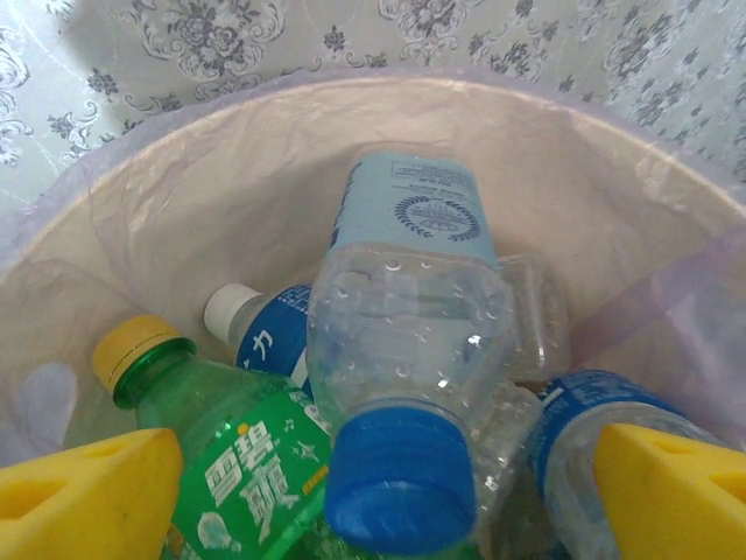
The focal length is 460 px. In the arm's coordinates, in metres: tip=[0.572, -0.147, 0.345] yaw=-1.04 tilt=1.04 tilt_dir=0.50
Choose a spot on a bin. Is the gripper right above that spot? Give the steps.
Bin: at (620, 193)
Spot straight below the gripper: (385, 452)
Gap right in the image ~ 0.090 m
Gap up in the image ~ 0.100 m
Image right, in the arm's axes = (cos(yaw), sin(yaw)) = (cos(-1.04), sin(-1.04)) = (0.506, -0.862)
Image up, in the arm's axes = (-sin(yaw), cos(yaw)) = (0.862, 0.506)
Move = gap right * image right + gap up * image up = 0.090 * (0.506, -0.862) + 0.100 * (0.862, 0.506) = (0.132, -0.027) m
Target = tip + move = (0.572, -0.147) + (0.132, -0.027) = (0.704, -0.174) m
Distance to move = sqrt(0.132**2 + (-0.027)**2) = 0.135 m
Lined up (within 0.02 m)? 0.135 >= 0.02, so no
